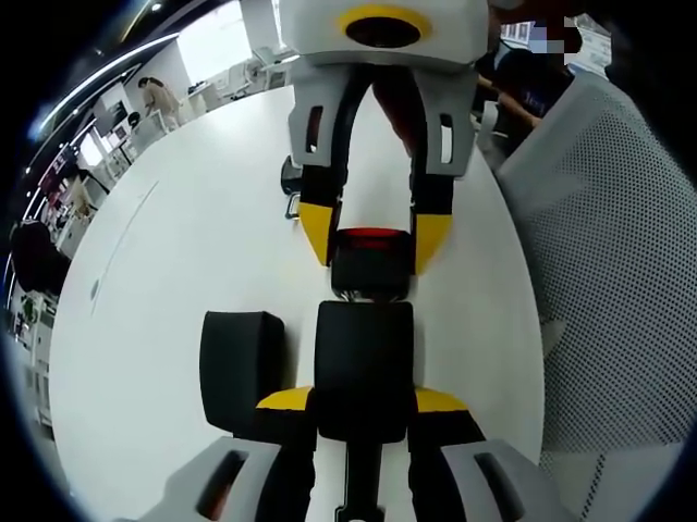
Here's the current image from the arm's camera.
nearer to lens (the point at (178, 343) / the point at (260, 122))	point at (178, 343)
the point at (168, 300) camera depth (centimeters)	17
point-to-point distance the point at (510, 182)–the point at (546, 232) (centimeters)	8
